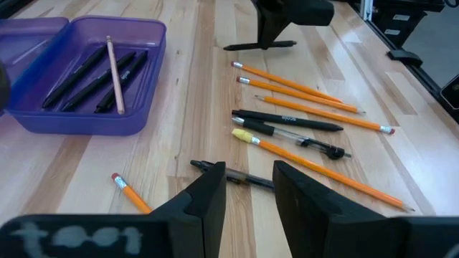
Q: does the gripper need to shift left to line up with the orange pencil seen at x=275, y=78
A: no
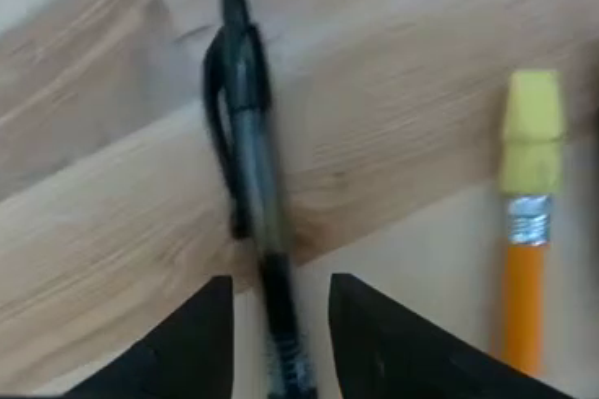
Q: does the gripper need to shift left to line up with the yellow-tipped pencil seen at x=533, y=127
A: no
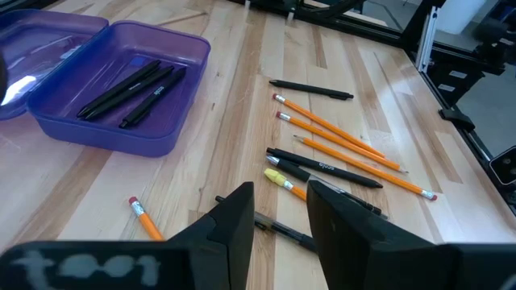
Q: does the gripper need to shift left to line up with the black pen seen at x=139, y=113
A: yes
